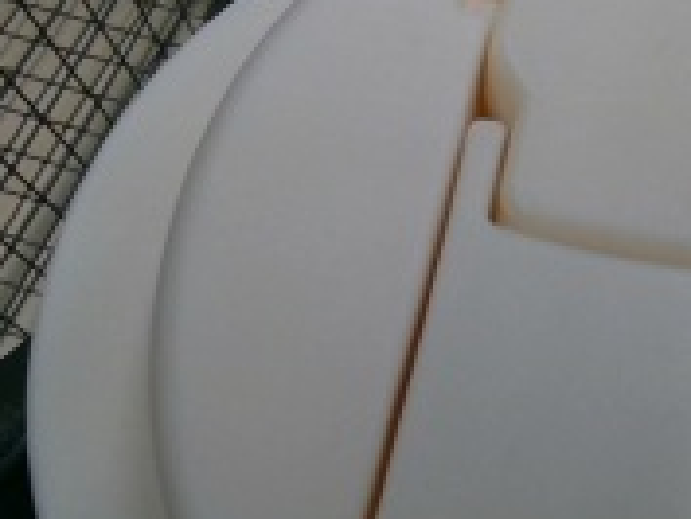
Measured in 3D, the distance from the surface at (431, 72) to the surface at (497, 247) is 0.018 metres.
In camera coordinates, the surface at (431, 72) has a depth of 0.072 metres.
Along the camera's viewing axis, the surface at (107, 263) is 0.077 metres out.
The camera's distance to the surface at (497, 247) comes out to 0.063 metres.
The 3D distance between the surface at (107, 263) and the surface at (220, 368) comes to 0.019 metres.
